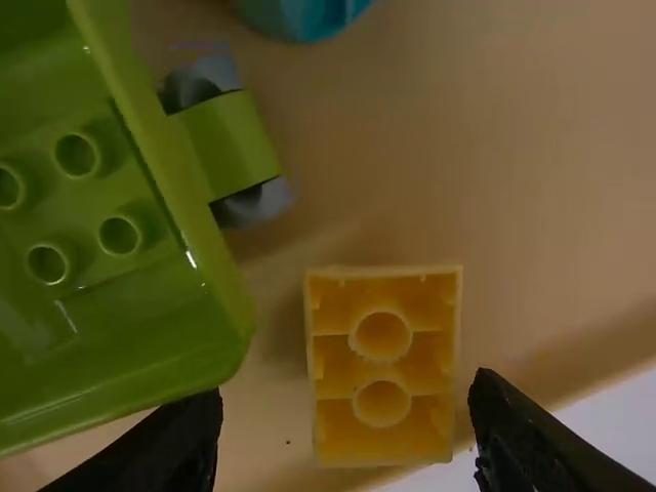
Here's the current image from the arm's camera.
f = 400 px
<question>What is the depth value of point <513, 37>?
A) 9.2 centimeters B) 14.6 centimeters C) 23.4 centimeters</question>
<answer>A)</answer>
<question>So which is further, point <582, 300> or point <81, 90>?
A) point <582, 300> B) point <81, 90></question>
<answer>A)</answer>
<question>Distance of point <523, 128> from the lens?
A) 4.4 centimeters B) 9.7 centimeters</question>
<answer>B)</answer>
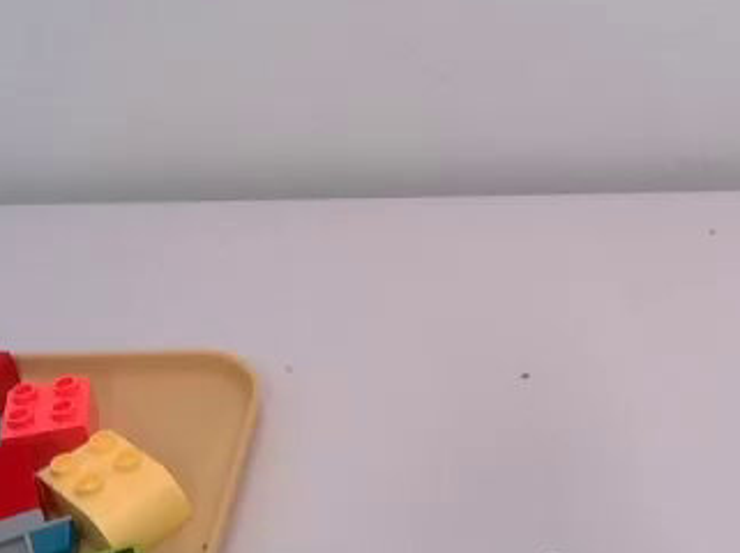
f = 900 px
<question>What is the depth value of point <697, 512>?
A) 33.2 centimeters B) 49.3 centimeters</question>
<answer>A)</answer>
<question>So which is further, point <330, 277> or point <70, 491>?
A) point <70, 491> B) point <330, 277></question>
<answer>B)</answer>
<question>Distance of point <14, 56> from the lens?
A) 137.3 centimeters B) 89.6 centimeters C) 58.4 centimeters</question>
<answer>C)</answer>
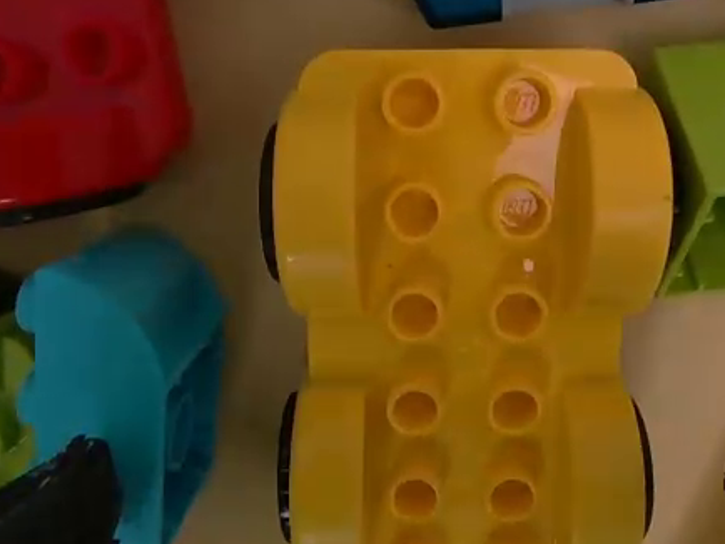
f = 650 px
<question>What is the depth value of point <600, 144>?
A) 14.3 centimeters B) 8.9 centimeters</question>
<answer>B)</answer>
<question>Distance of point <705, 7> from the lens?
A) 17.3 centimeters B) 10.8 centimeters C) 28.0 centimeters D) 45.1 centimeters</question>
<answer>B)</answer>
